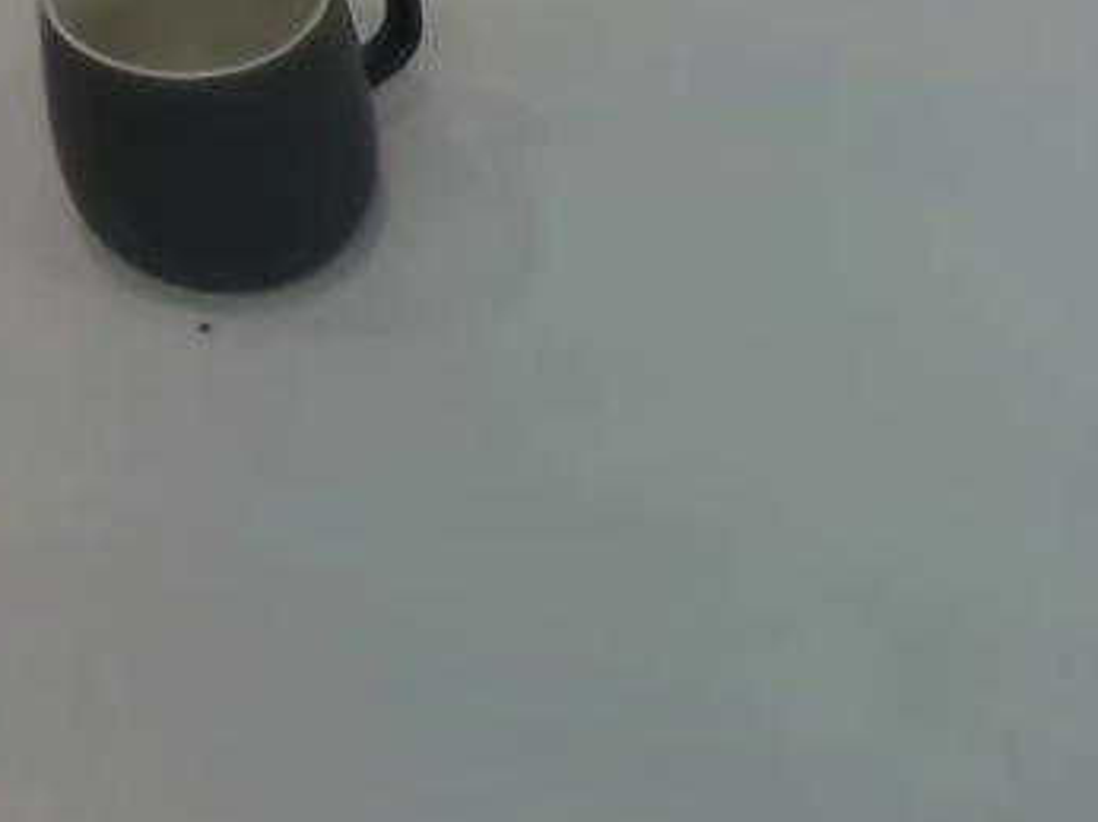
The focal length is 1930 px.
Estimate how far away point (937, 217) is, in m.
0.631
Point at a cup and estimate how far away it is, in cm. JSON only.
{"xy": [201, 160], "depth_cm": 54.8}
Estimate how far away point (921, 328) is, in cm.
60.6
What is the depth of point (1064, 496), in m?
0.576
